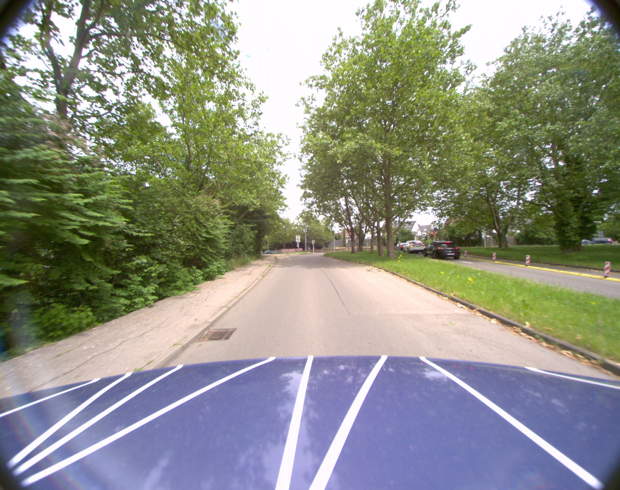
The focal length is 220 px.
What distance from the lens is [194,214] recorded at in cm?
840

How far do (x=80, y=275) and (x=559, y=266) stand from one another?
2227 cm

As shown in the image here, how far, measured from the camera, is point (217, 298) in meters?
6.65

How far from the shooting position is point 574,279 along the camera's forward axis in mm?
9576

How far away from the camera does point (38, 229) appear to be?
2.87 m

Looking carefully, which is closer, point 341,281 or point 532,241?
point 341,281

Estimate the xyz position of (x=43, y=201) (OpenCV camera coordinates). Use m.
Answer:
(-3.96, -0.68, 3.22)

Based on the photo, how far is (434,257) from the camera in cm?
1909

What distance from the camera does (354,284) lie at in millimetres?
8451

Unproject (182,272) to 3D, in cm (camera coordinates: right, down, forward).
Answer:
(-440, 87, 744)

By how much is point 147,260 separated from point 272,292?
3762 millimetres

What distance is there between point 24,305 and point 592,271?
838 inches

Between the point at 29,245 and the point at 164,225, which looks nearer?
the point at 29,245

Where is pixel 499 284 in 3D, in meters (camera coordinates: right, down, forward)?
(6.57, 1.28, 7.62)

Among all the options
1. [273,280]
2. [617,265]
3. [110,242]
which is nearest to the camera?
[110,242]

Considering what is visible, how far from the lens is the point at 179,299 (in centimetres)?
635

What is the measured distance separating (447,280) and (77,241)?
32.8 ft

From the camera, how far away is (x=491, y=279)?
8.35 metres

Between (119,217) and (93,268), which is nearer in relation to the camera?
(93,268)

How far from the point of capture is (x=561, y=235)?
18117 mm

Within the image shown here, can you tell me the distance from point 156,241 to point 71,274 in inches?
97.4

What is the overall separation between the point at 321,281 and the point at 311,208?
1956cm

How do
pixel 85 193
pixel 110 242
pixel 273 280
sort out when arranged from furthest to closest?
pixel 273 280, pixel 110 242, pixel 85 193
